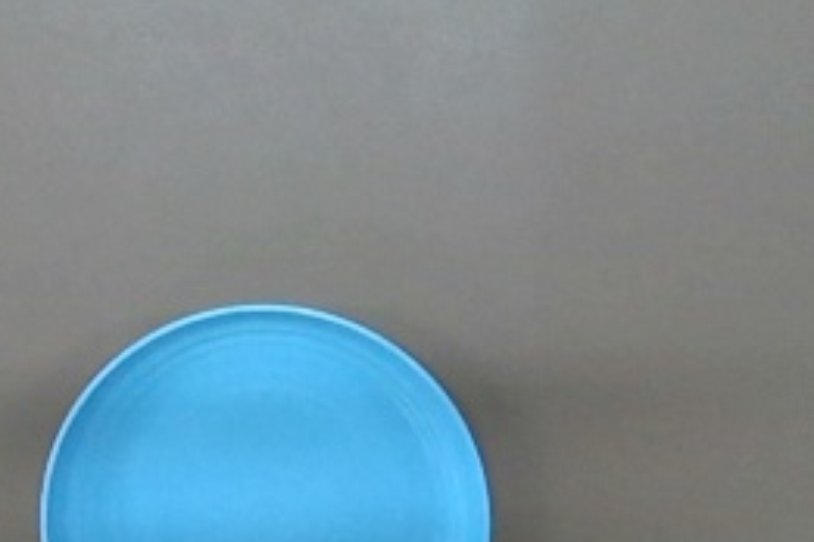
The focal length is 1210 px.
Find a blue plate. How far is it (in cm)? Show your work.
Position in the image: (263, 481)
Endpoints: (42, 521), (488, 521)
Span in pixels = 488 - 42 = 446 px
True span ≈ 19.6 cm
Depth = focal length × true span / span in pixels = 1210 × 19.6 / 446 = 53.2 cm
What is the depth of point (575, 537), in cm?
55.2
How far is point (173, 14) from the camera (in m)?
0.527
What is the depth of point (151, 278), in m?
0.543
